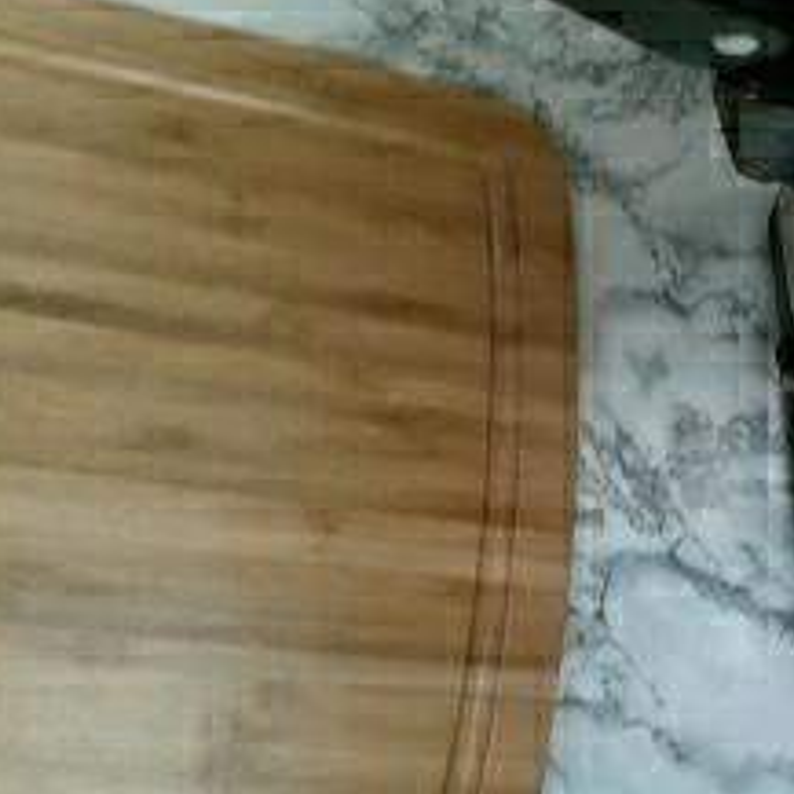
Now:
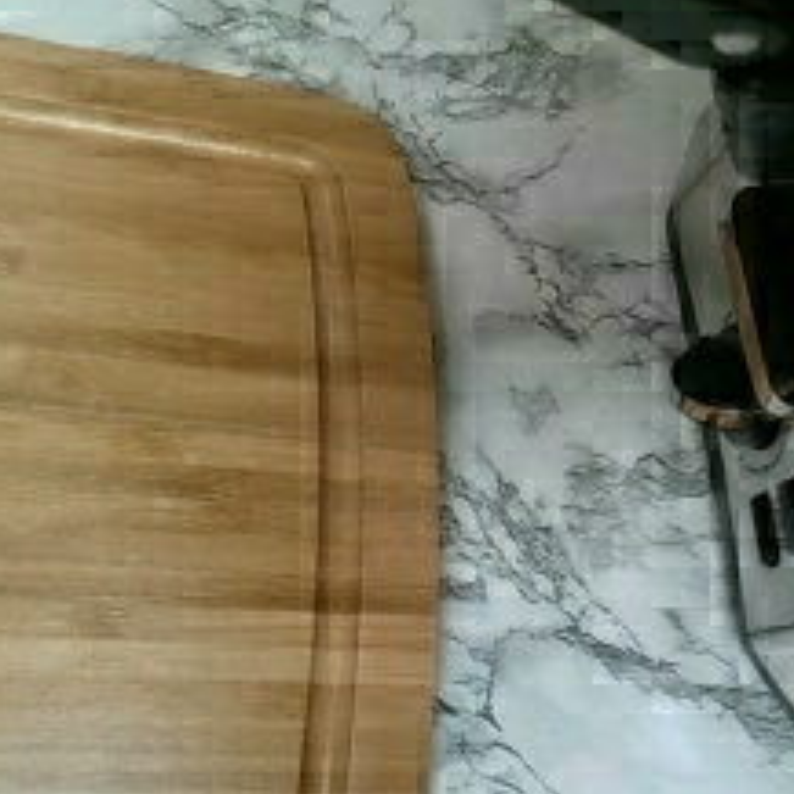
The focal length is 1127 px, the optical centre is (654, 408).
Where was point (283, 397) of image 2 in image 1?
[463, 351]
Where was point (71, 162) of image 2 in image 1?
[302, 149]
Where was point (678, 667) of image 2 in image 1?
[751, 591]
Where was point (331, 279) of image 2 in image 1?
[500, 257]
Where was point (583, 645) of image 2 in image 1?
[677, 568]
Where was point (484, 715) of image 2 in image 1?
[598, 616]
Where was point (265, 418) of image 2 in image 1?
[447, 368]
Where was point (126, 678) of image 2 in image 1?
[340, 564]
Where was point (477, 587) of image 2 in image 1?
[597, 515]
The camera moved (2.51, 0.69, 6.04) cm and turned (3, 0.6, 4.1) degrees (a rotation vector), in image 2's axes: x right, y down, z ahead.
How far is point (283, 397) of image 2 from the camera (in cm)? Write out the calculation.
Match in image 1: (463, 351)
Lens distortion: small
Corrected for the turn = (463, 351) rotated by (-3, -0.6, -4.1) degrees = (450, 424)
Disparity in x = 450 - 283 = 167 px
Pixels from centre = 450 - 654 = -204 px
Depth = (focal length · move right - pixels from centre · move ahead) / disparity = (1127 · 2.51 - (-204) · 6.04) / 167 = (2828.77 - (-1232.16)) / 167 = 4060.93 / 167 = 24.3 cm
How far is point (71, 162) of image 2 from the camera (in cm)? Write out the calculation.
Match in image 1: (302, 149)
Lens distortion: small
Corrected for the turn = (302, 149) rotated by (-3, -0.6, -4.1) degrees = (277, 236)
Disparity in x = 277 - 71 = 206 px
Pixels from centre = 277 - 654 = -377 px
Depth = (focal length · move right - pixels from centre · move ahead) / disparity = (1127 · 2.51 - (-377) · 6.04) / 206 = (2828.77 - (-2277.08)) / 206 = 5105.85 / 206 = 24.8 cm
